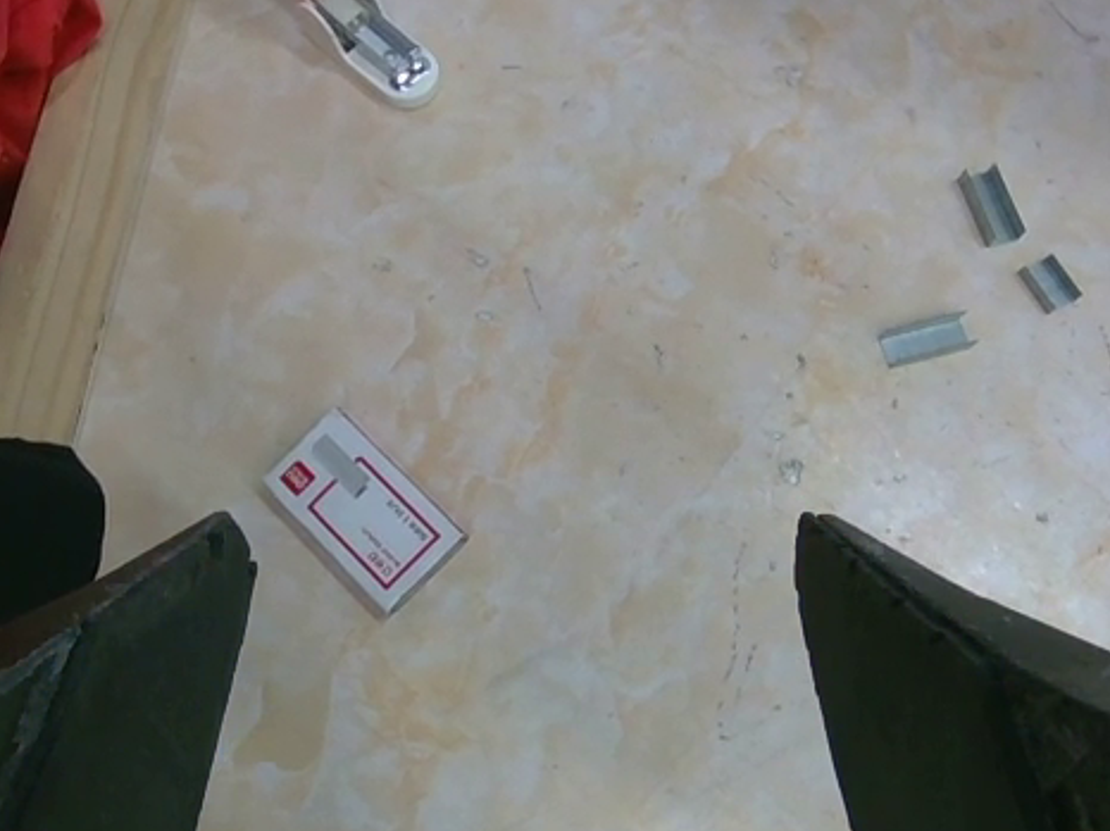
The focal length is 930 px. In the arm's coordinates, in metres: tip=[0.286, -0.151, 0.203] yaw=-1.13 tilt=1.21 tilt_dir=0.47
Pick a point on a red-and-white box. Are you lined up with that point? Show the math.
Red-and-white box: pixel (379, 532)
Spot straight below the gripper: (575, 651)
Gap right in the image: about -0.067 m
Gap up in the image: about 0.041 m
Image right, in the arm's axes = (cos(yaw), sin(yaw)) = (cos(-1.13), sin(-1.13)) = (0.427, -0.904)
Image up, in the arm's axes = (-sin(yaw), cos(yaw)) = (0.904, 0.427)
Move = gap right * image right + gap up * image up = -0.067 * (0.427, -0.904) + 0.041 * (0.904, 0.427) = (0.008, 0.078) m
Target = tip + move = (0.286, -0.151) + (0.008, 0.078) = (0.294, -0.073) m
Distance to move = sqrt(0.008^2 + 0.078^2) = 0.078 m
Lined up (within 0.02 m)? 0.078 >= 0.02, so no
